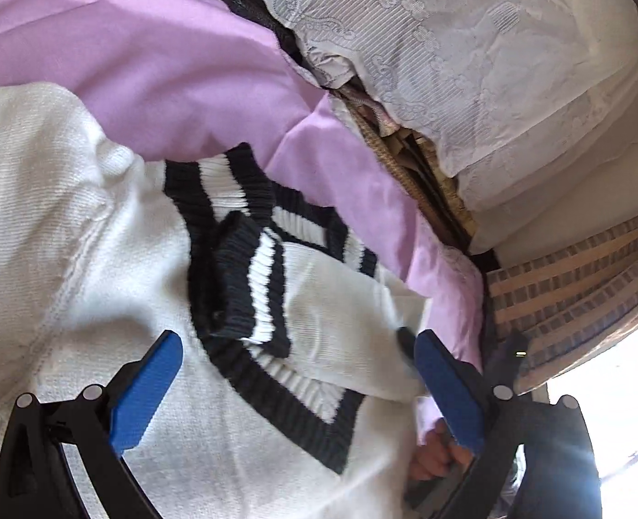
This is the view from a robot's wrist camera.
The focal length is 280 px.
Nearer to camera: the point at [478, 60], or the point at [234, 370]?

The point at [234, 370] is nearer.

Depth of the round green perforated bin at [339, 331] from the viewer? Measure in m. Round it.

The camera can't see the round green perforated bin from here.

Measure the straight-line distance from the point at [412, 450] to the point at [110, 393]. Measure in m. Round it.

My estimate is 0.28 m.

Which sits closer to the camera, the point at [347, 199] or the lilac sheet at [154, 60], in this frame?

That's the lilac sheet at [154, 60].

